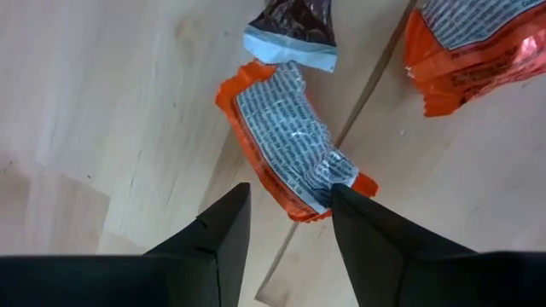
What distance is the dark brown candy at [293, 25] from the camera at?
A: 75.8 cm
B: 37.0 cm
C: 8.8 cm
D: 18.1 cm
Answer:
C
What distance is pixel [379, 32] from the camera at?
A: 29.6 cm
B: 10.4 cm
C: 50.0 cm
D: 17.5 cm
Answer:
B
What distance is the orange-wrapped candy at [286, 140] from the camera at?
A: 9.2 cm
B: 4.7 cm
Answer:
A
What distance is pixel [384, 55] from the camera at?
A: 10.6 cm
B: 15.8 cm
C: 35.4 cm
D: 23.7 cm
Answer:
A
What distance is pixel [380, 114] from the camera at?
A: 2.8 cm
B: 4.4 cm
C: 7.0 cm
D: 11.2 cm
Answer:
D
What distance is pixel [18, 108] from the camera at?
A: 28.3 cm
B: 60.6 cm
C: 13.2 cm
Answer:
C
